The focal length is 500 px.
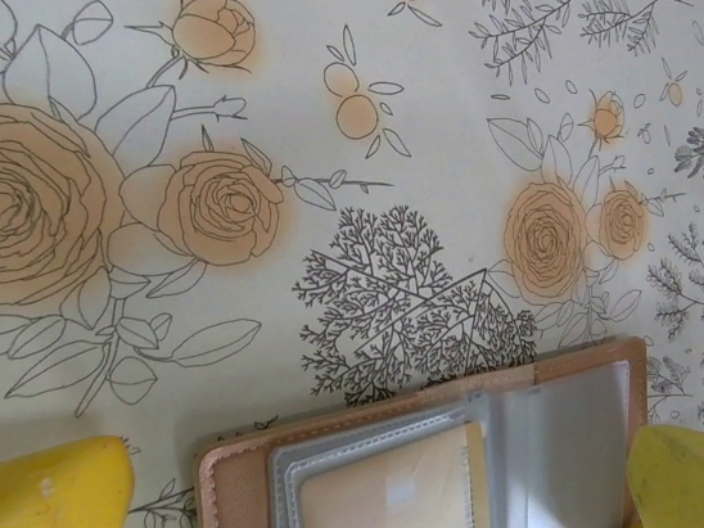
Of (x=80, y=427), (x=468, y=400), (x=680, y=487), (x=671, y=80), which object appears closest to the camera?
(x=680, y=487)

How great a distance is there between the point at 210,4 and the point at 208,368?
0.082 metres

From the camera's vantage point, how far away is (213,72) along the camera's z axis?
0.114 m

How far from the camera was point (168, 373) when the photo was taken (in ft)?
0.358

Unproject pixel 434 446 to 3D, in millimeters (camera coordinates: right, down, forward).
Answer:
(23, 50, 136)

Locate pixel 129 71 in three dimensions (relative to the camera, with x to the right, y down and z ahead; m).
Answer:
(-0.047, -0.040, 0.106)

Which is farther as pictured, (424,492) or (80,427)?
(424,492)

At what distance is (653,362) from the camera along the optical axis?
0.192 meters

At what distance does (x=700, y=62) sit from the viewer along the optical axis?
0.689 ft

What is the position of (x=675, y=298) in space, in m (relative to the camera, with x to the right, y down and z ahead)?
(0.133, 0.014, 0.200)

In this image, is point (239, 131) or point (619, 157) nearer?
point (239, 131)

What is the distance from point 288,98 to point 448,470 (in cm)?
10.8

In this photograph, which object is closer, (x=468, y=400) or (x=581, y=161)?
(x=468, y=400)

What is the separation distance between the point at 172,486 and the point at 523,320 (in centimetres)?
11.1

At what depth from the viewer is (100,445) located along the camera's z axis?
0.088m

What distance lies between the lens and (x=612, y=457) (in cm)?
17.3

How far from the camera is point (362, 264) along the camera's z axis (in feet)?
0.432

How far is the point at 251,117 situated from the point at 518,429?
11.8cm

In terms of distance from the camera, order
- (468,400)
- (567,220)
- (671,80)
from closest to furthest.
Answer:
(468,400), (567,220), (671,80)

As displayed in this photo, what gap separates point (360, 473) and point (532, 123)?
0.120 m

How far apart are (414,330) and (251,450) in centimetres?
5.3

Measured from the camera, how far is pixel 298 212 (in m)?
0.123

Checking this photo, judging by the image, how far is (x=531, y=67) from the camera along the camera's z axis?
0.162 m
